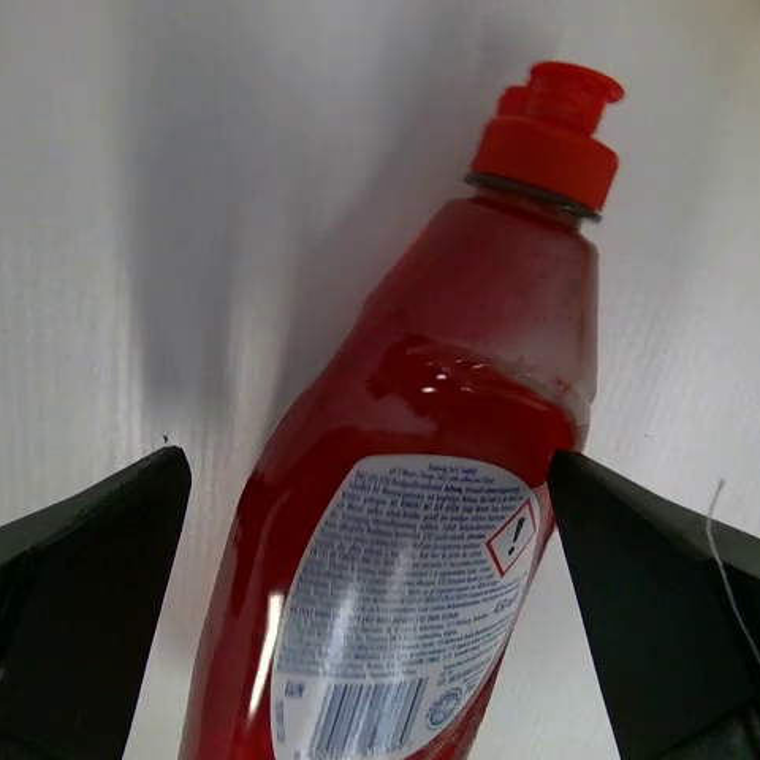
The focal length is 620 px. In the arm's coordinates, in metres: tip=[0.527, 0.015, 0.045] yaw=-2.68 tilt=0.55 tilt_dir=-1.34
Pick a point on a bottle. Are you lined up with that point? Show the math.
Bottle: pixel (395, 523)
Where the gripper would land: (372, 465)
Error right in the picture ~ 0.002 m
Error up in the picture ~ -0.004 m
Picture right, in the arm's axes = (cos(yaw), sin(yaw)) = (cos(-2.68), sin(-2.68)) = (-0.895, -0.445)
Picture up, in the arm's axes = (-sin(yaw), cos(yaw)) = (0.445, -0.895)
Move = error right * picture right + error up * picture up = 0.002 * (-0.895, -0.445) + (-0.004) * (0.445, -0.895) = (-0.004, 0.003) m
Goal = tip + move = (0.527, 0.015) + (-0.004, 0.003) = (0.523, 0.018) m
Length of the move = sqrt((-0.004)**2 + 0.003**2) = 0.005 m
Lined up (within 0.02 m)? 0.005 < 0.02, so yes
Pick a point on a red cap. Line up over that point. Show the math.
Red cap: pixel (539, 143)
Where the gripper would land: (372, 465)
Error right in the picture ~ 0.033 m
Error up in the picture ~ 0.073 m
Picture right, in the arm's axes = (cos(yaw), sin(yaw)) = (cos(-2.68), sin(-2.68)) = (-0.895, -0.445)
Picture up, in the arm's axes = (-sin(yaw), cos(yaw)) = (0.445, -0.895)
Move = error right * picture right + error up * picture up = 0.033 * (-0.895, -0.445) + 0.073 * (0.445, -0.895) = (0.003, -0.080) m
Goal = tip + move = (0.527, 0.015) + (0.003, -0.080) = (0.530, -0.065) m
Length of the move = sqrt(0.003**2 + (-0.080)**2) = 0.080 m
Already lined up (within 0.02 m)? 0.080 >= 0.02, so no
